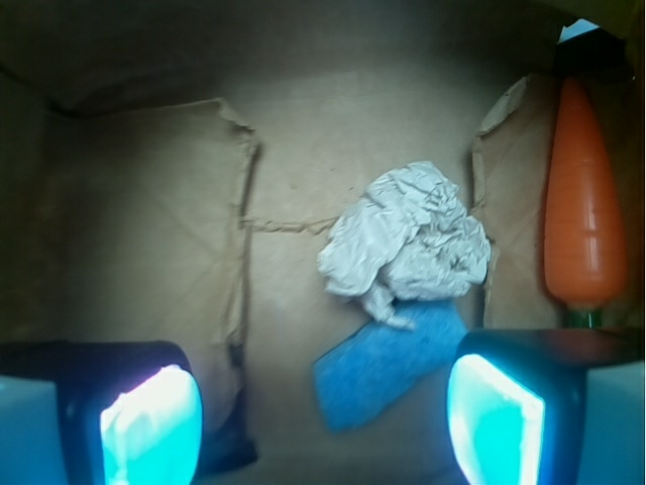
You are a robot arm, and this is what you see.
(1) what is distance of the point at x=266, y=282 to the camera
(A) 6 centimetres
(B) 9 centimetres
(C) 15 centimetres
(D) 4 centimetres
Solution: C
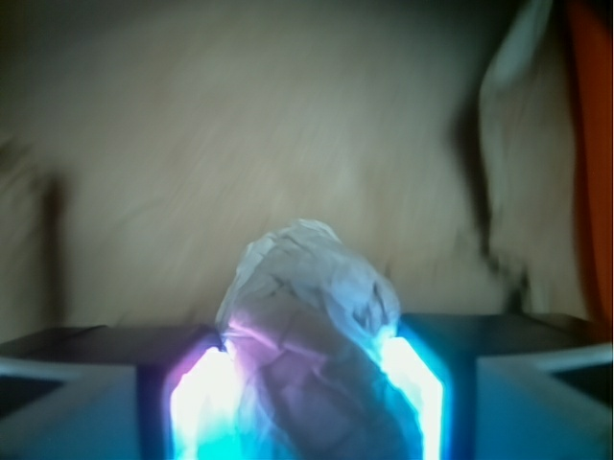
(2) what is distance of the point at x=507, y=282 to the camera
(A) 18 centimetres
(B) 8 centimetres
Solution: B
